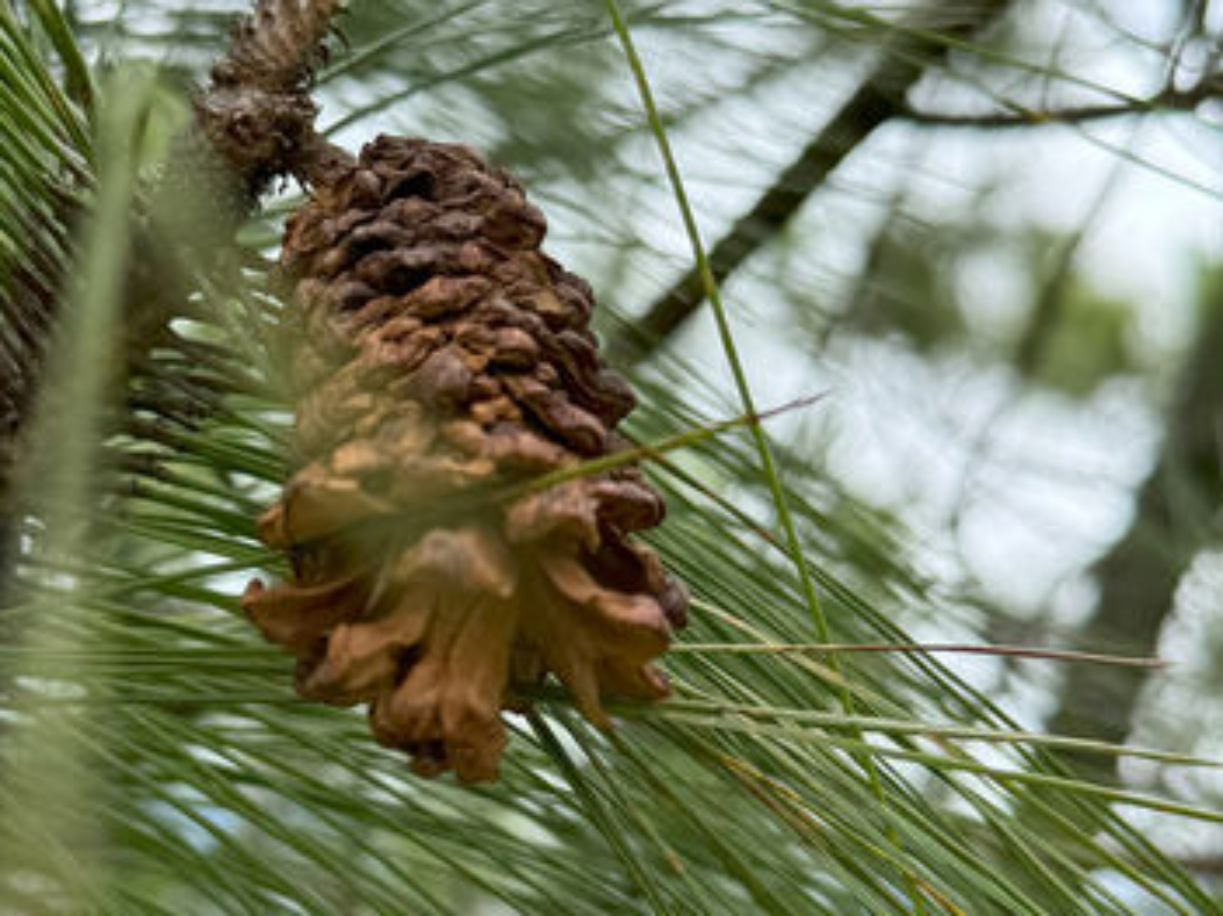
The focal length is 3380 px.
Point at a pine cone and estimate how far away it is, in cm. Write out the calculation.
Position in the image: (454, 464)
Edge pixels: (405, 137), (496, 771)
Apparent size = √((496 - 405)² + (771 - 137)²) = 640 px
True size ≈ 6.6 cm
Depth = focal length × true size / apparent size = 3380 × 6.6 / 640 = 34.9 cm
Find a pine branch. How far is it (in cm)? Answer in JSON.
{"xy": [245, 102], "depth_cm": 38.9}
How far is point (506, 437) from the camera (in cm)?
34.4
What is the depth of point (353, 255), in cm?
37.2
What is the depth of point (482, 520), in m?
0.345
